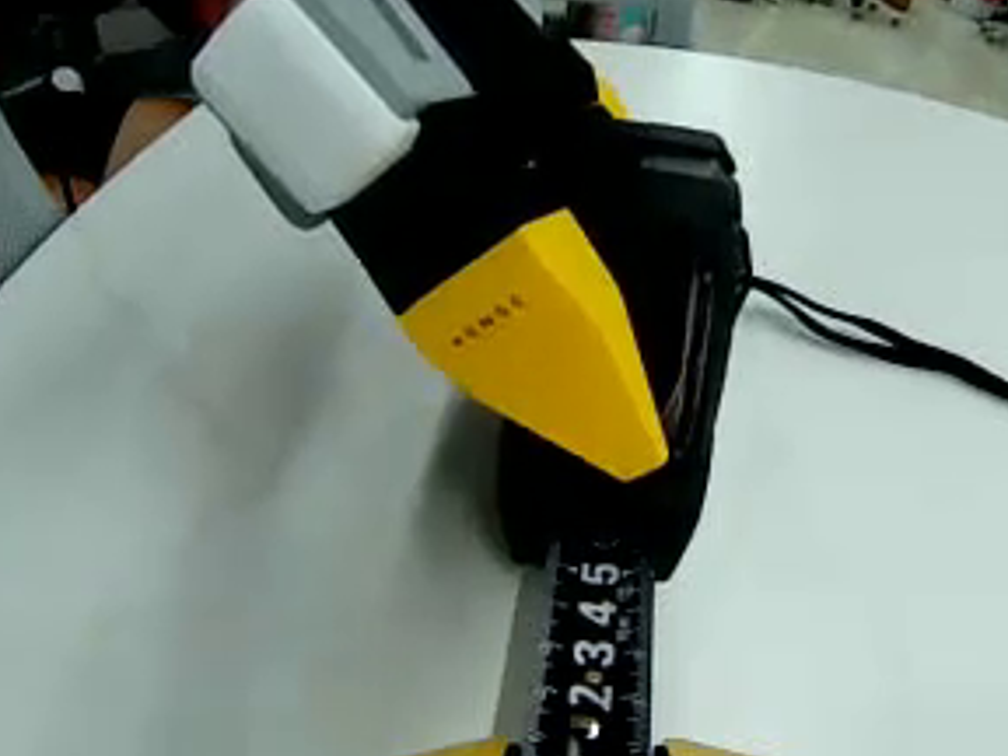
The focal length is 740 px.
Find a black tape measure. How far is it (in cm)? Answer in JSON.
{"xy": [589, 747], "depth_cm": 11.7}
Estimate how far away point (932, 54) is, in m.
3.562
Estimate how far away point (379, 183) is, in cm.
10.3
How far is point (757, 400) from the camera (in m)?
0.224
